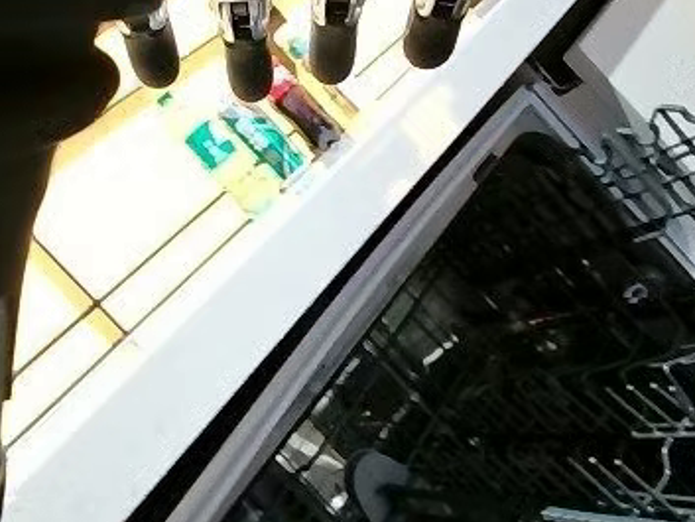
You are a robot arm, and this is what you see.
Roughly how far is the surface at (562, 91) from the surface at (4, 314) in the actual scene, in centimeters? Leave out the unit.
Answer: 58
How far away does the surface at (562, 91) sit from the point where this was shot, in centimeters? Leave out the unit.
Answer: 58
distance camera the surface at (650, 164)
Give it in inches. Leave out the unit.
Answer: 23
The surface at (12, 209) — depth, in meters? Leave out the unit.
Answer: 0.06
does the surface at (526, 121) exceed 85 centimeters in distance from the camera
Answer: No
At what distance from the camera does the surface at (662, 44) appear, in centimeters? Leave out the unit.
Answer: 65
